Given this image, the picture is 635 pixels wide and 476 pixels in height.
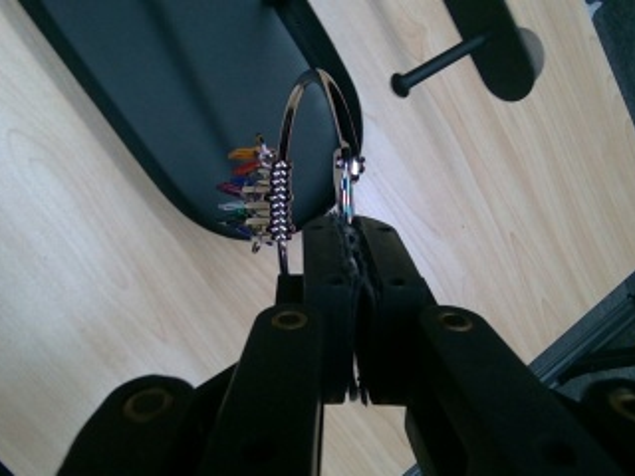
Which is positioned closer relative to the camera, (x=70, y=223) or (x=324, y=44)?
(x=70, y=223)

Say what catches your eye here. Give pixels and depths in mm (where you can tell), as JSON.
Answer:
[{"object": "rack peg", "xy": [441, 60], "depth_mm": 153}, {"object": "metal ring", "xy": [314, 129]}]

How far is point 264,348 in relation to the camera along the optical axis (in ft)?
0.218

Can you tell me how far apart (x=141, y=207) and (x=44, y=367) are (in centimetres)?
13.1

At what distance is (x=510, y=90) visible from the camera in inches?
6.35

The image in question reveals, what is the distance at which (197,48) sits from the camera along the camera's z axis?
30.5 centimetres

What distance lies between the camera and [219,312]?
32.8 centimetres

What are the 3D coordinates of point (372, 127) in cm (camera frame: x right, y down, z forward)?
(4.4, -8.9, 35.0)

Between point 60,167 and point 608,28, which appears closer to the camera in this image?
point 60,167

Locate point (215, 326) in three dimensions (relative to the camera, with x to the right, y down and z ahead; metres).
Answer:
(-0.078, 0.067, 0.328)

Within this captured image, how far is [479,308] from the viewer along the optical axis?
39.9 centimetres

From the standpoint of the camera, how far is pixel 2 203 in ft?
0.919

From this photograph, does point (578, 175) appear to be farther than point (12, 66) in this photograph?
Yes

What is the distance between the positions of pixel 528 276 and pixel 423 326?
38.7cm

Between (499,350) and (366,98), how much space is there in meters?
0.310

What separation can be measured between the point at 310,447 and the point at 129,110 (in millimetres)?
300

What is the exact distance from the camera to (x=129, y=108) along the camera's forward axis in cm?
29.5

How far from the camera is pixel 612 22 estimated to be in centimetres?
120.0
